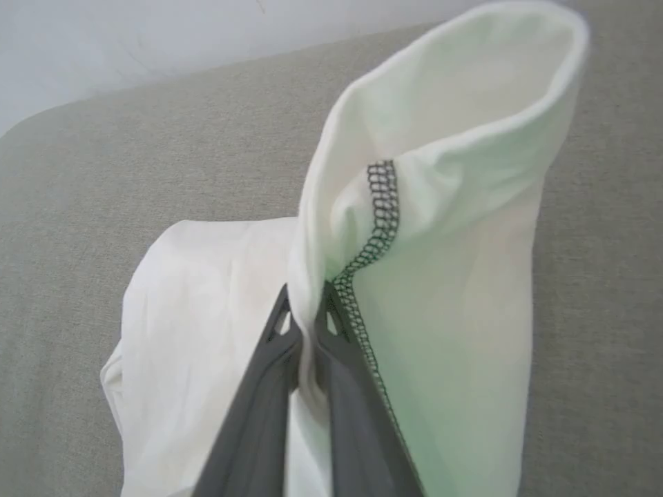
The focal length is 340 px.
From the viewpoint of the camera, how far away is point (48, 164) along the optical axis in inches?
15.07

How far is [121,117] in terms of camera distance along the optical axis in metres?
0.39

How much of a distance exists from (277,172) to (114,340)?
171 millimetres

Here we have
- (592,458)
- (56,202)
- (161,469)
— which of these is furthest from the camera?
(56,202)

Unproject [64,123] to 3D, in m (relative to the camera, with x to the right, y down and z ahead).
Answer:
(-0.369, -0.173, 0.437)

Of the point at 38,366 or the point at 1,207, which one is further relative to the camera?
the point at 1,207

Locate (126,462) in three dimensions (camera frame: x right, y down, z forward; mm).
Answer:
(-122, 128, 191)

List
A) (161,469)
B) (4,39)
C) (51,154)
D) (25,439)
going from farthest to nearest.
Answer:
(4,39), (51,154), (25,439), (161,469)

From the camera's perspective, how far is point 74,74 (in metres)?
0.62

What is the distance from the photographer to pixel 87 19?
502 mm

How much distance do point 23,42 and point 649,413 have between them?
933 mm

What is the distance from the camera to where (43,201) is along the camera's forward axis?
0.34 meters

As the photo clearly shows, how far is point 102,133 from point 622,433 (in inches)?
19.80

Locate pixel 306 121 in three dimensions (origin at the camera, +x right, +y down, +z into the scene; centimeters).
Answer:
(-2.1, -10.5, 27.9)

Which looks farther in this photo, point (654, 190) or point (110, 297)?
point (110, 297)

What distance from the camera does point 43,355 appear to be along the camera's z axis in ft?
0.82

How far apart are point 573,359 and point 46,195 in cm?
47.5

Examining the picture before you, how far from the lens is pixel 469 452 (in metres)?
0.14

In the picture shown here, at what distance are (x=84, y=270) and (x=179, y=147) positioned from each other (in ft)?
0.45

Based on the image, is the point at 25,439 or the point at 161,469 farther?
the point at 25,439

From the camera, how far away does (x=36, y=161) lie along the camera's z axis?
15.71 inches

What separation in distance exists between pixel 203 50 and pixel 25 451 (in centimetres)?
55.4

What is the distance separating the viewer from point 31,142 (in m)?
0.44
